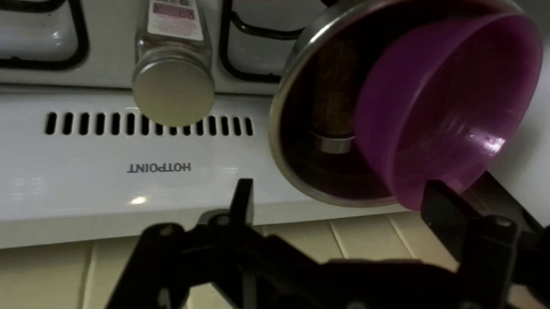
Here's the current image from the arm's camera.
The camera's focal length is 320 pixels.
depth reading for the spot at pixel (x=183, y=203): 24.0 cm.
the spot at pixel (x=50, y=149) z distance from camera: 23.1 cm.
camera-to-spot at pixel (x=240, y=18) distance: 26.1 cm.
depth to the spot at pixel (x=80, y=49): 24.3 cm.
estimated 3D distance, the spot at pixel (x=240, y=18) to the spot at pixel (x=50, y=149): 17.7 cm.
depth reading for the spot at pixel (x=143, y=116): 26.4 cm.
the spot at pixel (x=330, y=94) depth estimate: 24.8 cm.
